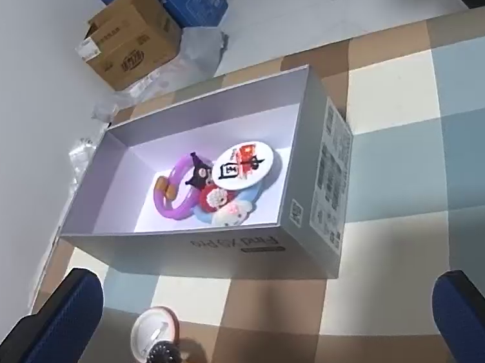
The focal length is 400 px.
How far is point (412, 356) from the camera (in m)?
0.154
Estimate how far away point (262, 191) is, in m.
0.261
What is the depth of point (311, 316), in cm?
19.3
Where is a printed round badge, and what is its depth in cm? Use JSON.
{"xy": [242, 165], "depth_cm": 25.5}
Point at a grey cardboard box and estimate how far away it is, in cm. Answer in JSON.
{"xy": [292, 232], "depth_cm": 16.4}
